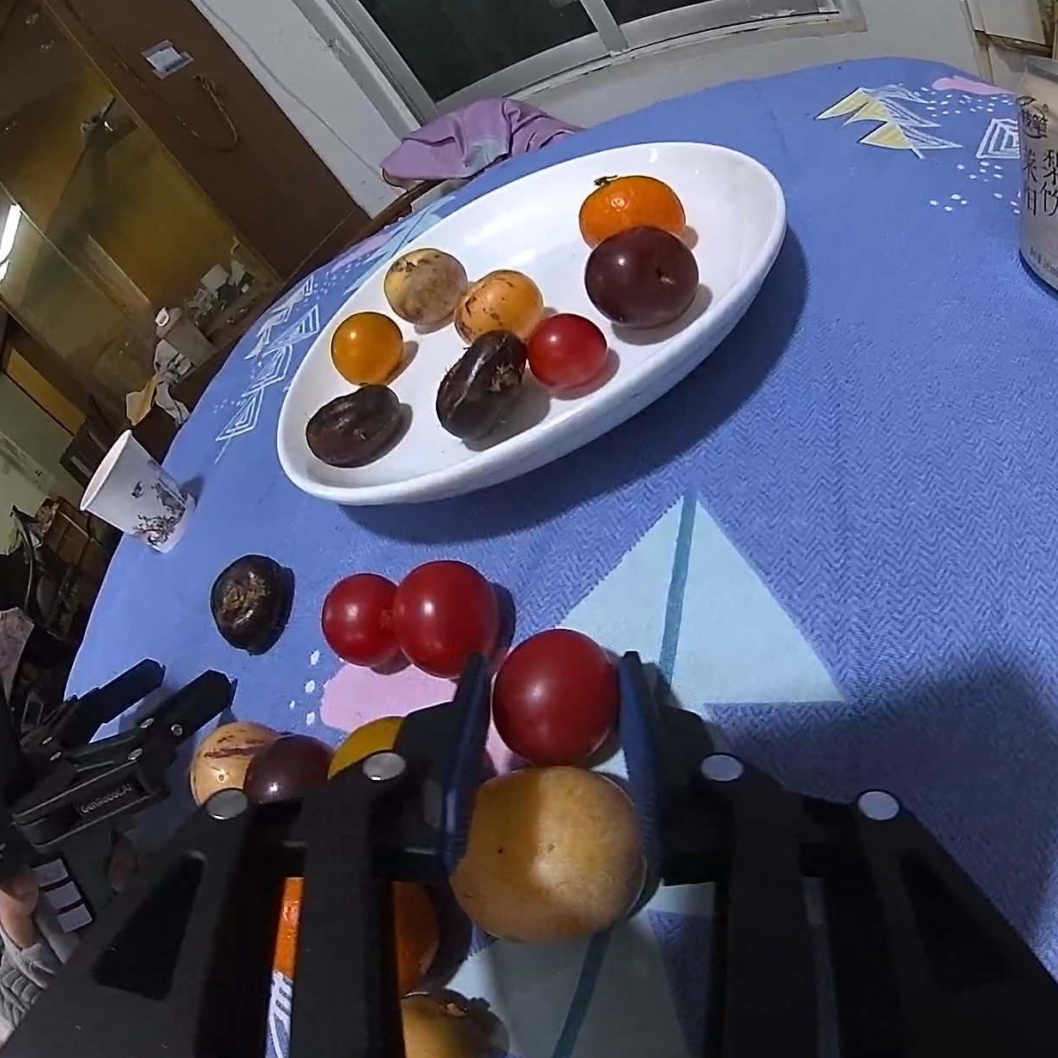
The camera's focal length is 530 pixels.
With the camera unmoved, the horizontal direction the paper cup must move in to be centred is right.
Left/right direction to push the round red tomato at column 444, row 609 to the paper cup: left.
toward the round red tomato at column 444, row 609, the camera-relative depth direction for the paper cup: closer
